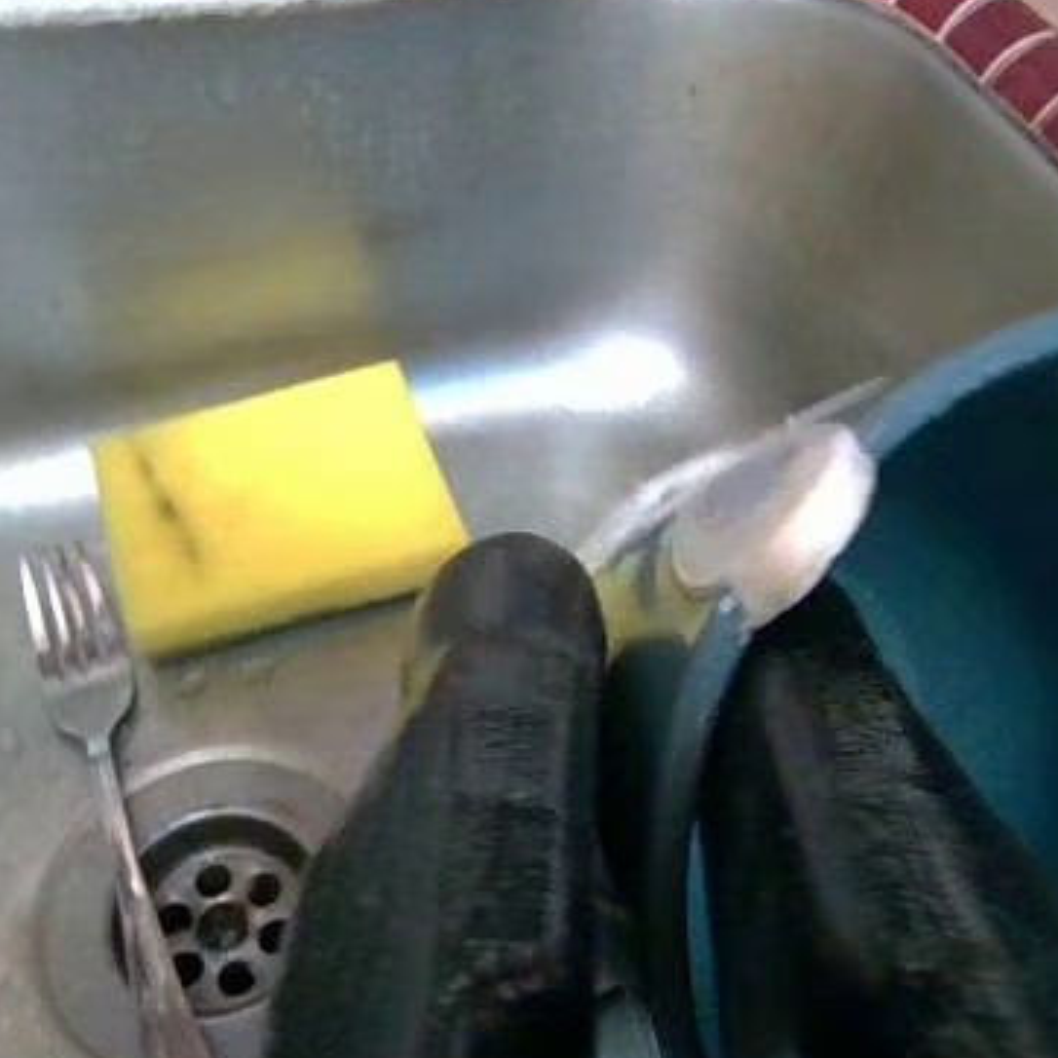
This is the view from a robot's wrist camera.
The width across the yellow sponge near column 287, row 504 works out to 9.0 centimetres.
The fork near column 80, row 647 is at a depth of 32.1 centimetres.
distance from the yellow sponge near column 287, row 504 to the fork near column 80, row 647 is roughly 6.9 centimetres
